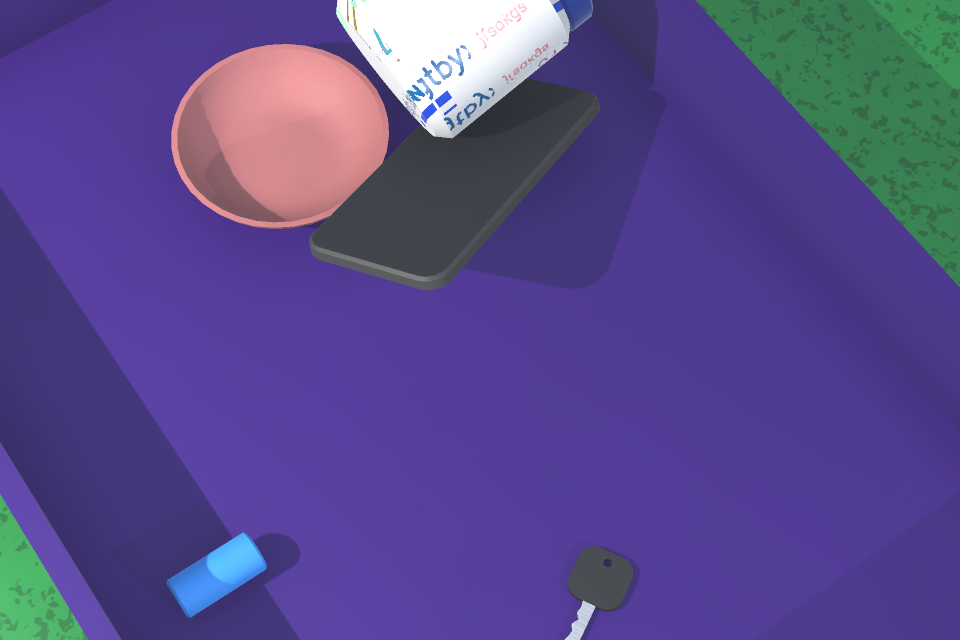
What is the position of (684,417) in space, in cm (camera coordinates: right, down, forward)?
(9.8, 4.7, 80.1)

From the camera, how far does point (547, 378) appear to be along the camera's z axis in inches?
31.83

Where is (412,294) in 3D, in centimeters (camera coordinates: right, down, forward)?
(-3.3, -1.3, 82.8)

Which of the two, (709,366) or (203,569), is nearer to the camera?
(203,569)

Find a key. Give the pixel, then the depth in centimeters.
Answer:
(597,585), 75.9 centimeters

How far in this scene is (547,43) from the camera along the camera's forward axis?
0.796 m

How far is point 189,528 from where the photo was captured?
77.2cm

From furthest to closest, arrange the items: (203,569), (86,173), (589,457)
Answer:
(86,173) > (589,457) > (203,569)

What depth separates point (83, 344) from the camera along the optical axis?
0.812m

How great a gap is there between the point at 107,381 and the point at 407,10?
0.228 metres

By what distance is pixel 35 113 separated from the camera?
87.1 centimetres

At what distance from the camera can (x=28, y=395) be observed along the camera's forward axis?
80.0 centimetres

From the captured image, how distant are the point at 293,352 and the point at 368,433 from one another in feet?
0.186

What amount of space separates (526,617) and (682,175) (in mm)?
248

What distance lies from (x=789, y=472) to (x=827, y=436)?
27 millimetres

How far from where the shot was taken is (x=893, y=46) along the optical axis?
2.963 ft

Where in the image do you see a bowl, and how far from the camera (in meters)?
(279, 135), 0.863 meters

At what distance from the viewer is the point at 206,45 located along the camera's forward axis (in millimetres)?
892

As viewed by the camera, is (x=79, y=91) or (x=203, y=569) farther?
(x=79, y=91)
